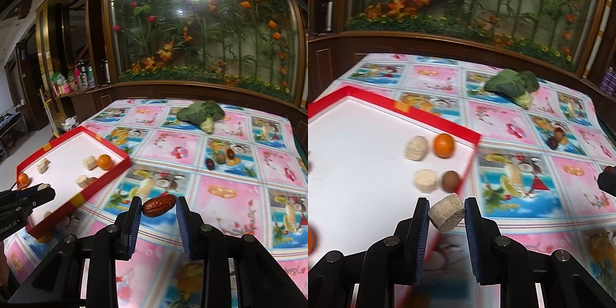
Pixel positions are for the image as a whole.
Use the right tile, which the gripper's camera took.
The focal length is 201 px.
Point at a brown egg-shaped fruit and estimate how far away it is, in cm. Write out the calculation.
Location: (451, 181)
Edges: (445, 192), (455, 171)
Size in pixels = √((455 − 445)² + (192 − 171)²) = 23 px
Actual size ≈ 2.7 cm
Distance = focal length × actual size ÷ size in pixels = 201 × 2.7 ÷ 23 = 23.6 cm
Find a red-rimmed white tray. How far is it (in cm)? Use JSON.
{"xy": [367, 104], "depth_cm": 35.6}
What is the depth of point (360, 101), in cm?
36.0
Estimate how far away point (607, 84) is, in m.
1.160
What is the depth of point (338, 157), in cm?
25.2
